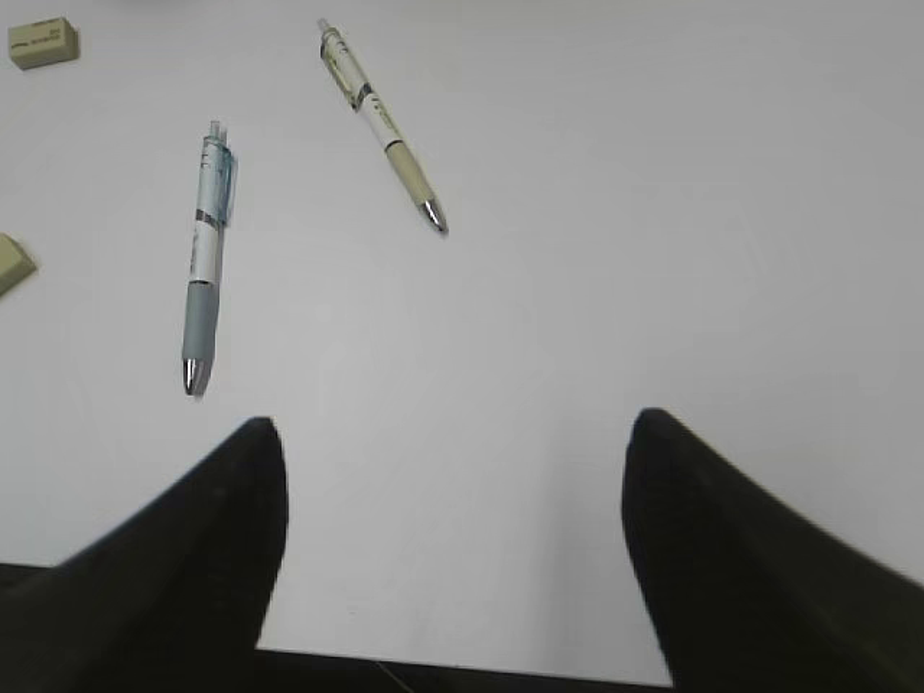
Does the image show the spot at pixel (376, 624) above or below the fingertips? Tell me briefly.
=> In the image, the spot at pixel (376, 624) is below the fingertips.
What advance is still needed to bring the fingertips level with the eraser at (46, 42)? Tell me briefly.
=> 322 mm forward.
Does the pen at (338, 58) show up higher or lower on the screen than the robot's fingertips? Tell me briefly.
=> In the image, the pen at (338, 58) appears higher than the robot's fingertips.
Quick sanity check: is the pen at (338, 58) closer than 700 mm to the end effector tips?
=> Yes
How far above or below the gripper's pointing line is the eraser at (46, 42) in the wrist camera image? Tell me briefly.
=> You need 50 mm up.
